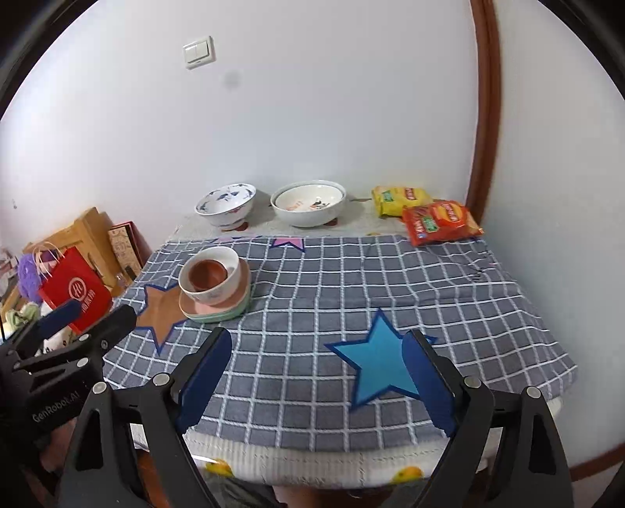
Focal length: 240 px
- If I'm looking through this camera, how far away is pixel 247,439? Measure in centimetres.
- 25.0cm.
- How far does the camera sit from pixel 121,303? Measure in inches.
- 16.5in.
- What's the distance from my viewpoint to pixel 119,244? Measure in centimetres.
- 76.4cm.
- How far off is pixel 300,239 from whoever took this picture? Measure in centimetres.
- 55.6cm.
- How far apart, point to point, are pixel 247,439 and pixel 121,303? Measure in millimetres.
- 424mm.
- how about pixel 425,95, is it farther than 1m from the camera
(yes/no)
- No.
